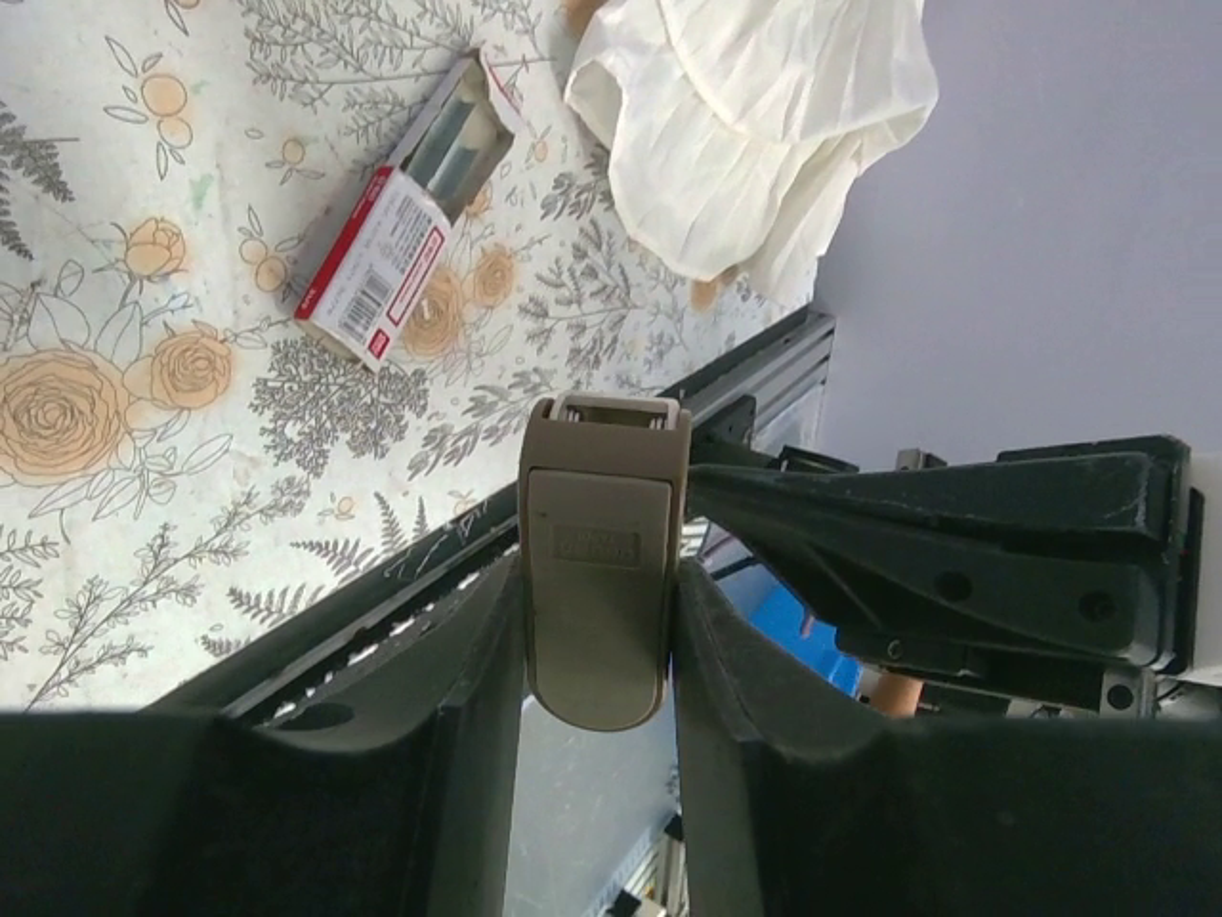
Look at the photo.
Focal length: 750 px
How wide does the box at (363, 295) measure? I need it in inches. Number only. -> 1.4
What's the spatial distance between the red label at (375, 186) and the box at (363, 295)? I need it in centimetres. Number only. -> 4.2
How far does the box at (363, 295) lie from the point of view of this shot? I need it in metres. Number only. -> 0.270
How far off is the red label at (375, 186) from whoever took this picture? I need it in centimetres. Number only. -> 27.3
